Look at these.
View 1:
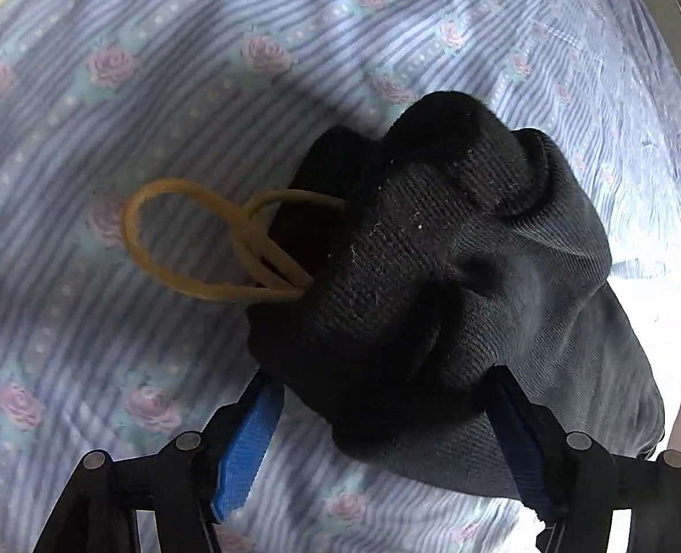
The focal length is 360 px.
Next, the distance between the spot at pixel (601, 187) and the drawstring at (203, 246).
33.7 cm.
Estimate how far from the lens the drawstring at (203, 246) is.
12.1 cm.
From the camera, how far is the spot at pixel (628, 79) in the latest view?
39.1 cm.
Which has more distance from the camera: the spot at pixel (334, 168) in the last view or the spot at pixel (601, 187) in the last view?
The spot at pixel (601, 187) in the last view.
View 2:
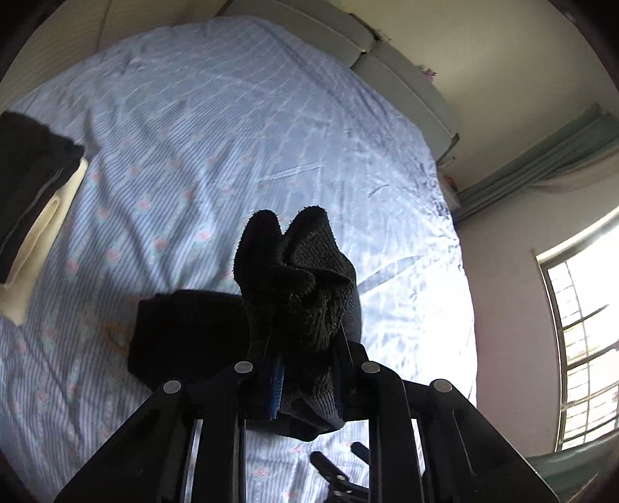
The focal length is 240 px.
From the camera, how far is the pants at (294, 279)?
10.7 cm.
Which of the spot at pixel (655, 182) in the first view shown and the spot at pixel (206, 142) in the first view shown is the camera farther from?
The spot at pixel (655, 182) in the first view shown.
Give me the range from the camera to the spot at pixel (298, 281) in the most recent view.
10.6 cm.
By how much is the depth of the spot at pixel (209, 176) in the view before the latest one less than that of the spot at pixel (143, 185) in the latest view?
14.9 cm.
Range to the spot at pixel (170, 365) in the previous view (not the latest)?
11.5 cm.
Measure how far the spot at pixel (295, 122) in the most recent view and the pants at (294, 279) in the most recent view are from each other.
57.4 cm.
